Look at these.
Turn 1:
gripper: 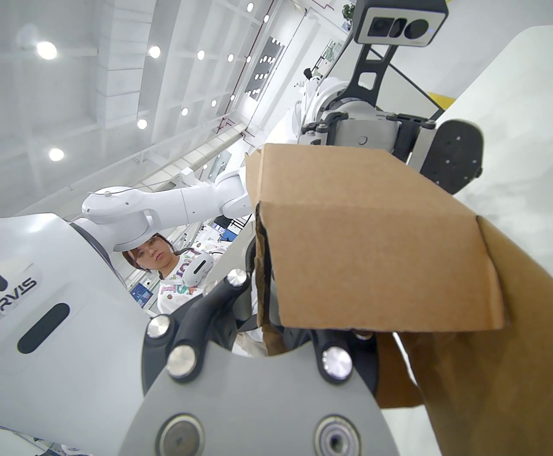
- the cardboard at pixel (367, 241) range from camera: 0.2 ft.
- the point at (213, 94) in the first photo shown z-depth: 18.7 ft.
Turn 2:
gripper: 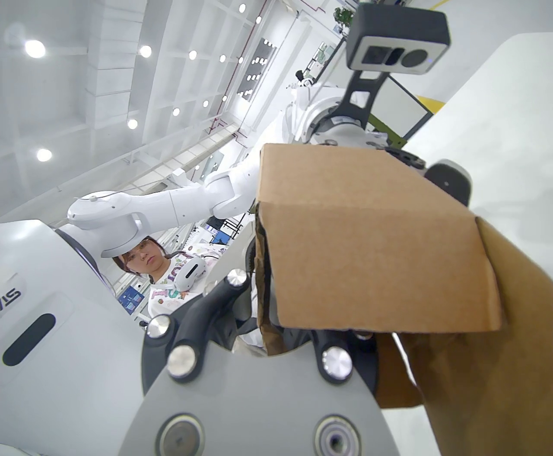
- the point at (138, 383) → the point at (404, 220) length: 1.5 ft.
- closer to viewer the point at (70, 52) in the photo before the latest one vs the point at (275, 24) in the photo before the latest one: The point at (70, 52) in the photo before the latest one.
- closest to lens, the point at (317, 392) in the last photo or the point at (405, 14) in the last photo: The point at (317, 392) in the last photo.
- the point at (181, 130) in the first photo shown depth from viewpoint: 18.0 ft.
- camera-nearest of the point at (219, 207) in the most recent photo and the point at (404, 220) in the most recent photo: The point at (404, 220) in the most recent photo.
